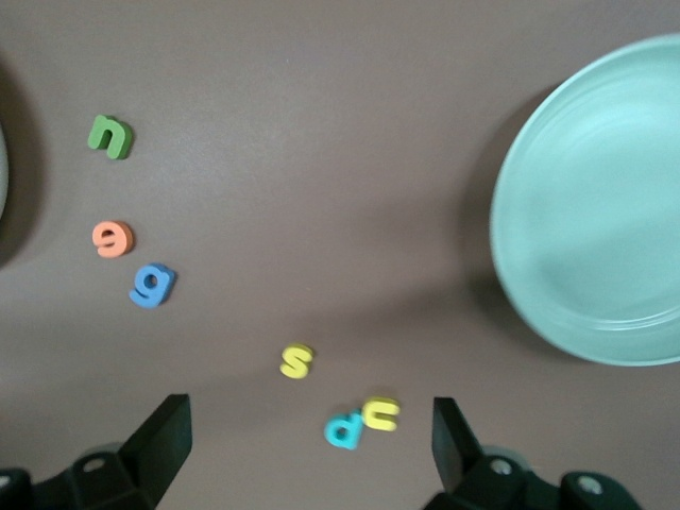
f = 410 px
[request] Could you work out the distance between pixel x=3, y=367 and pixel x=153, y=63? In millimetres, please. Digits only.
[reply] 268
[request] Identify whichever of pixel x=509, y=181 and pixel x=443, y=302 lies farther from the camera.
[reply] pixel x=443, y=302
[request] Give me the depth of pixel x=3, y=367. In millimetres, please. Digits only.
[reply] 327
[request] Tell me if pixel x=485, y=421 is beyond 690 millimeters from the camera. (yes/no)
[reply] no
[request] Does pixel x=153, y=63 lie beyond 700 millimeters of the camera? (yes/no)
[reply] no
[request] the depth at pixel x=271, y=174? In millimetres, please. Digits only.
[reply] 282
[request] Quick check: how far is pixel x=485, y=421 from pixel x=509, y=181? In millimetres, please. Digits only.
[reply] 182
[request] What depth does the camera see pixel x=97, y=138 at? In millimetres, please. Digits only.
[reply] 276
